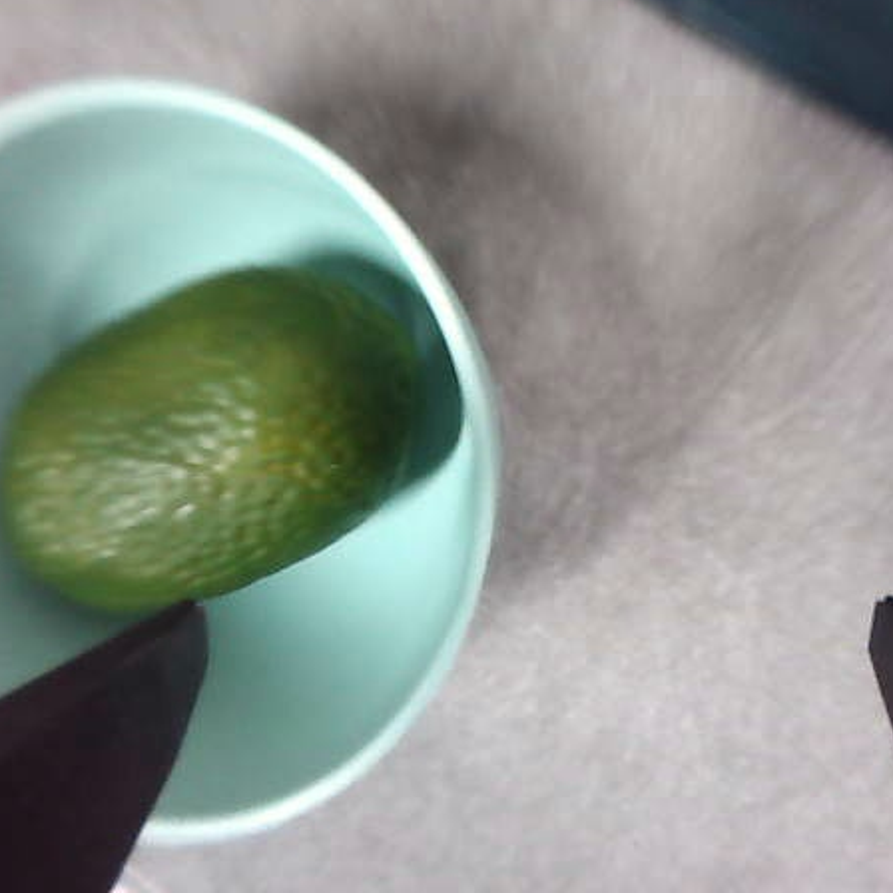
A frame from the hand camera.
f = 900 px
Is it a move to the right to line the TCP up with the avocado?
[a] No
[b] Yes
a
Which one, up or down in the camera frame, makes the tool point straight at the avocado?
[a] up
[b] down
a
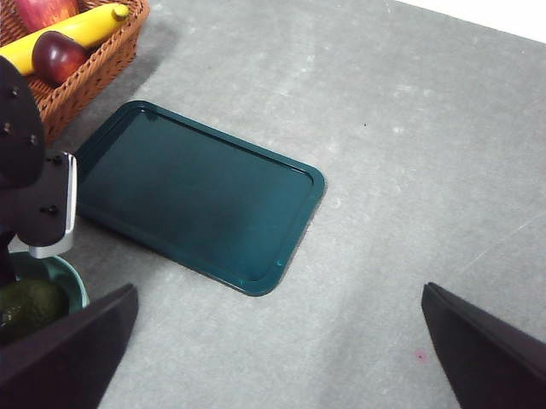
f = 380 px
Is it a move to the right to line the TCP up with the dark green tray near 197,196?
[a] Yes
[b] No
b
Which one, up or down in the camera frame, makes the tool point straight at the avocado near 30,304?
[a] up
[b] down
b
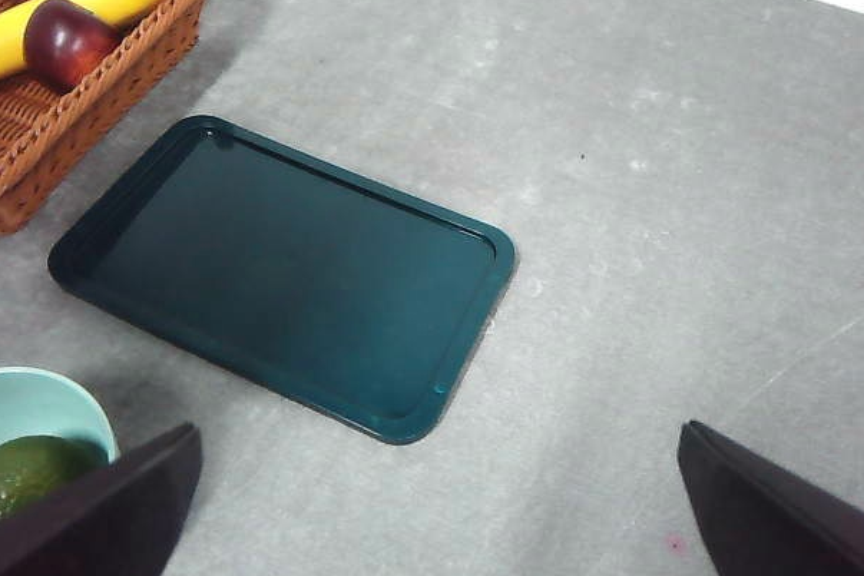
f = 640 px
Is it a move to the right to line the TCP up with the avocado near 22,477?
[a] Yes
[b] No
b
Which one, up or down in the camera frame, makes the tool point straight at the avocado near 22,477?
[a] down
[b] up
a
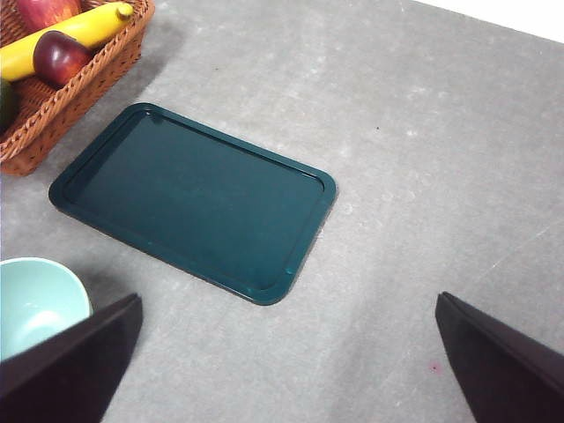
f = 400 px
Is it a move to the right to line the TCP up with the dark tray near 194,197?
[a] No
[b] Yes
a
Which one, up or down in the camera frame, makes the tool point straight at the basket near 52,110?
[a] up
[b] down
a
